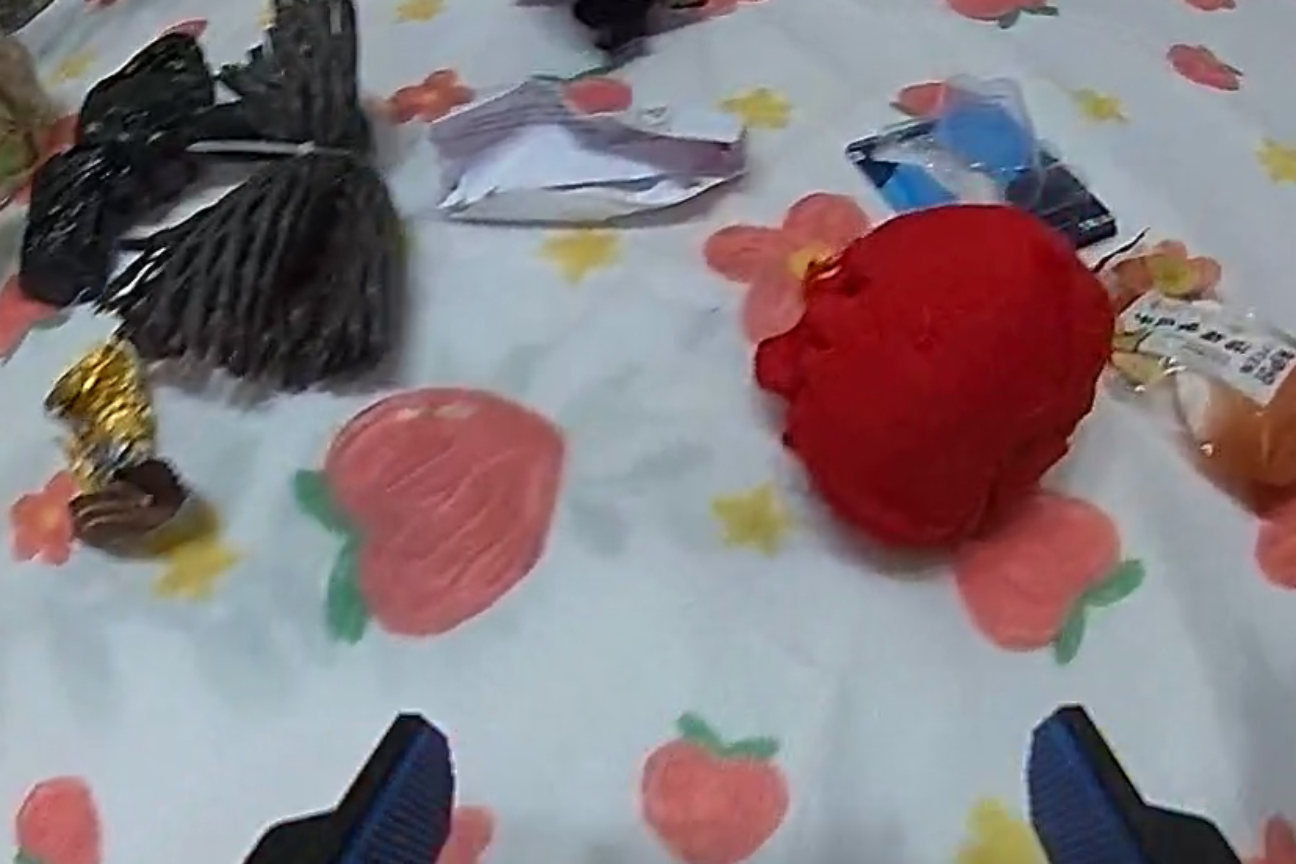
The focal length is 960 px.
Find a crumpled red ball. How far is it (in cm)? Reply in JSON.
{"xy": [938, 378], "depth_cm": 19.2}
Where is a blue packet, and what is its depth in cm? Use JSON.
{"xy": [985, 166], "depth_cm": 31.1}
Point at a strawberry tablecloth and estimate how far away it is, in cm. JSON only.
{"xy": [578, 659], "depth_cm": 23.3}
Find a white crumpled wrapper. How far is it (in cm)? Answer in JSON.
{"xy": [578, 174], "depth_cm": 30.1}
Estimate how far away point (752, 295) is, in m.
0.29
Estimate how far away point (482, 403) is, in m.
0.27
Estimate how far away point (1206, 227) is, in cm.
30.3
